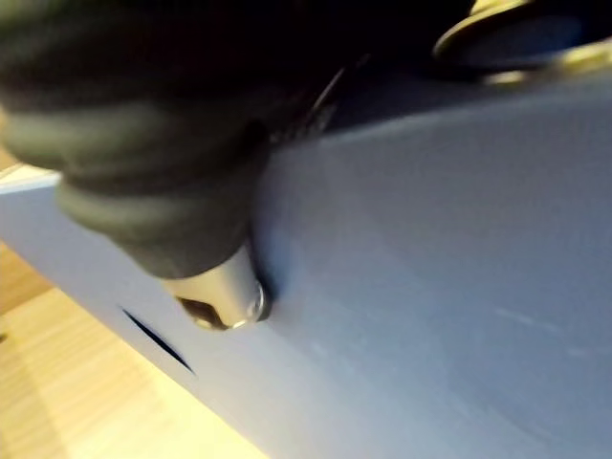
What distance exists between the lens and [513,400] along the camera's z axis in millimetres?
66

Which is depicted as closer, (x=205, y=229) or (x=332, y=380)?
(x=205, y=229)

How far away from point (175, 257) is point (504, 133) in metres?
0.069

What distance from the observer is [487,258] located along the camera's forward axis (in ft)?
0.171

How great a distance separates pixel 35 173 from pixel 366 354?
0.549 ft

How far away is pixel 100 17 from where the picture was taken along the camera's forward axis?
0.137ft

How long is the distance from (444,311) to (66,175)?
0.278 ft

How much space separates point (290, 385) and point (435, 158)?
110 millimetres

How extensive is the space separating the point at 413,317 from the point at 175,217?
2.27 inches

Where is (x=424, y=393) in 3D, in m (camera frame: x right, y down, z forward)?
(0.037, 0.044, 0.084)

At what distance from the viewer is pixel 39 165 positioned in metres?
0.061

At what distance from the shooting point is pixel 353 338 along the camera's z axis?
0.273 feet

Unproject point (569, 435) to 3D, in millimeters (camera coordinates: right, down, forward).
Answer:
(63, 45, 65)

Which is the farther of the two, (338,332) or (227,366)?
(227,366)

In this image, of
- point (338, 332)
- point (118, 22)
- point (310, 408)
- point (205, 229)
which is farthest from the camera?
point (310, 408)

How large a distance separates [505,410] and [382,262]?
4.8cm

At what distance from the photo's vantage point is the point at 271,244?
76mm

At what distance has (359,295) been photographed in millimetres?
73

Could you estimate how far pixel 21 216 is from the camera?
0.172m

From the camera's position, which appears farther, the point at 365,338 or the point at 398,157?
the point at 365,338

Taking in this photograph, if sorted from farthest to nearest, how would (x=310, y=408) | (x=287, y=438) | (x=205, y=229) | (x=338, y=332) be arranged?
(x=287, y=438)
(x=310, y=408)
(x=338, y=332)
(x=205, y=229)

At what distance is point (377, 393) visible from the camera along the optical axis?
95mm

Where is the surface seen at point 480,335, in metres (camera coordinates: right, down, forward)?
(0.039, 0.020, 0.061)
